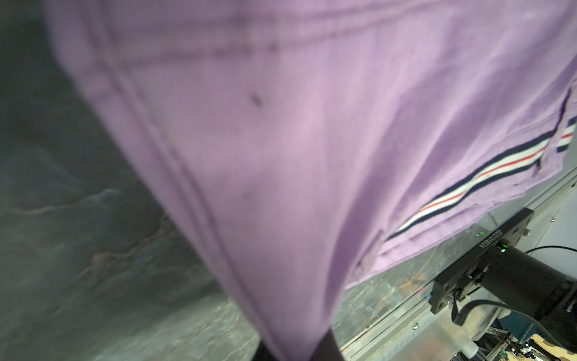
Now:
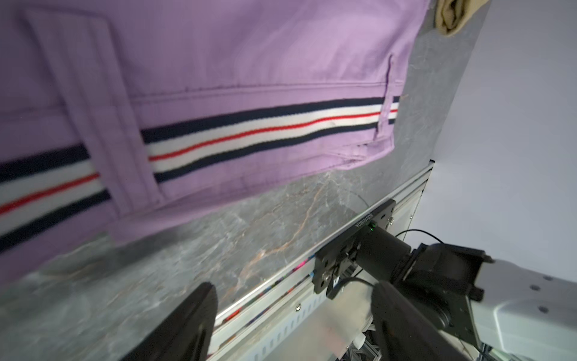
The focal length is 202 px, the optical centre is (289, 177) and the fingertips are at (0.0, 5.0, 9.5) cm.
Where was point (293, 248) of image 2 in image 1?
[417, 280]
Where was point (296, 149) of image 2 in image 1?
[450, 212]
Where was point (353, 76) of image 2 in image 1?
[520, 123]
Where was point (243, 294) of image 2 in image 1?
[375, 321]
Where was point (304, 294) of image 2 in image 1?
[421, 314]
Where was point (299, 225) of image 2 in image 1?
[425, 261]
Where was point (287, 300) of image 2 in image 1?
[404, 319]
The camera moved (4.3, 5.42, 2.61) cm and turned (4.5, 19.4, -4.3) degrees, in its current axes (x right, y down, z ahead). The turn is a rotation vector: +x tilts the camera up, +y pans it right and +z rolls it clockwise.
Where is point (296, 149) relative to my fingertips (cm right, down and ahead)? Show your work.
In image 1: (450, 212)
Lens distortion: small
Corrected for the turn = (450, 212) rotated by (-4.5, -19.4, 4.3) degrees = (358, 229)
Parallax in y = 229 - 149 = 80 px
Pixels from centre = 229 - 177 = 52 px
Depth = (focal length × move down - pixels from centre × move ahead) / parallax = (202 × 5.42 - 52 × 2.61) / 80 = (1094.84 - 135.72) / 80 = 959.12 / 80 = 12.0 cm
Right of the camera ≈ 0.4 cm
Down from the camera ≈ -1.5 cm
Offset = (right, down, depth) - fingertips = (0.4, -1.5, 12.0) - (0.0, 5.0, 9.5) = (0.4, -6.5, 2.5) cm
Between the fingers? no
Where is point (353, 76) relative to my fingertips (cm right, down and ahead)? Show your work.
In image 1: (520, 123)
Lens distortion: small
Corrected for the turn = (520, 123) rotated by (-4.5, -19.4, 4.3) degrees = (403, 162)
Parallax in y = 162 - 76 = 86 px
Pixels from centre = 162 - 177 = -15 px
Depth = (focal length × move down - pixels from centre × move ahead) / parallax = (202 × 5.42 - (-15) × 2.61) / 86 = (1094.84 - (-39.15)) / 86 = 1133.99 / 86 = 13.2 cm
Right of the camera ≈ 4.2 cm
Down from the camera ≈ -6.1 cm
Offset = (right, down, depth) - fingertips = (4.2, -6.1, 13.2) - (0.0, 5.0, 9.5) = (4.2, -11.1, 3.7) cm
Between the fingers? no
